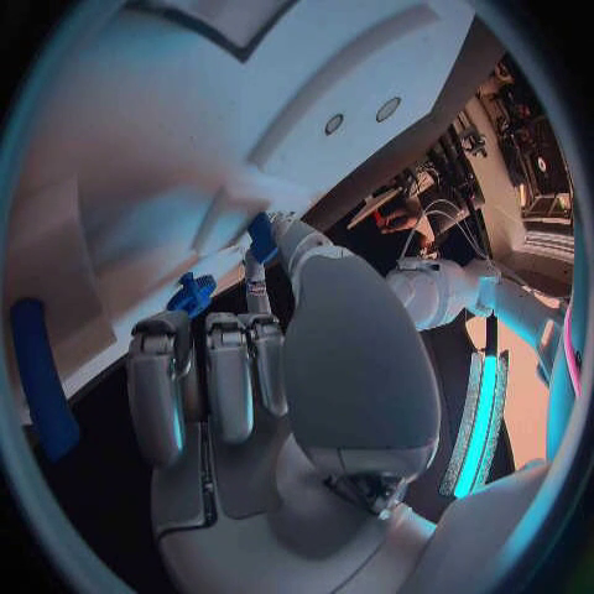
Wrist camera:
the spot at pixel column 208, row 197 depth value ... 0.074 meters
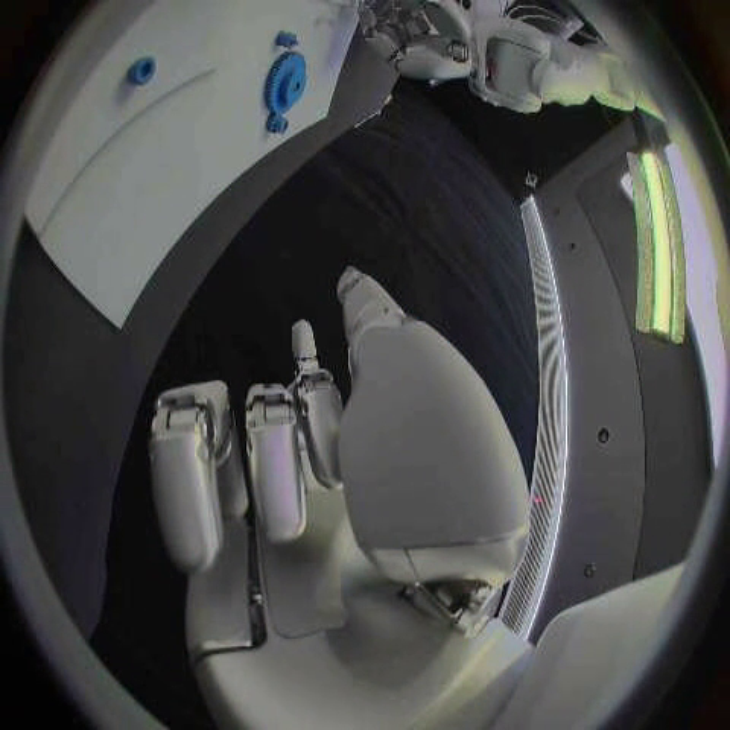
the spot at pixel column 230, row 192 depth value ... 0.185 meters
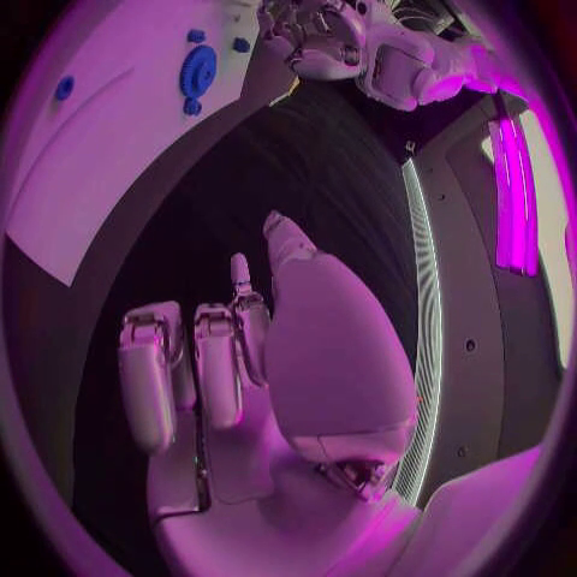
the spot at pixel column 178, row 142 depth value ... 0.180 meters
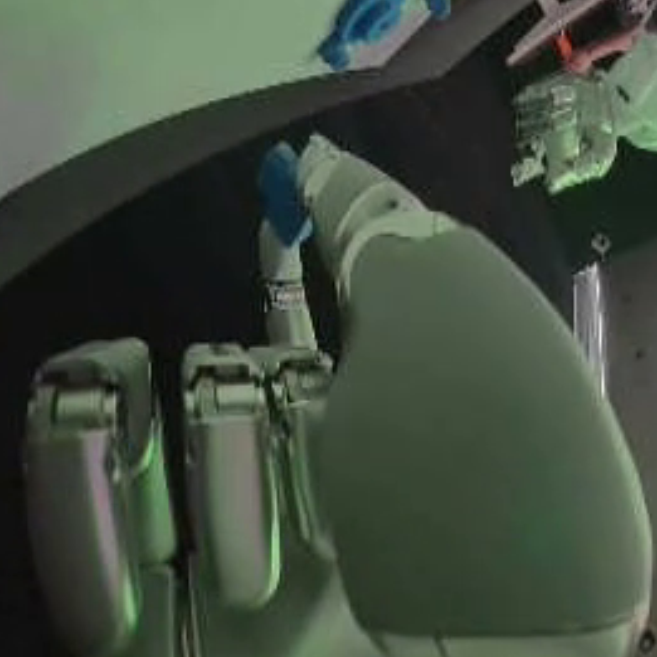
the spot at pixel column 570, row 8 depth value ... 0.953 meters
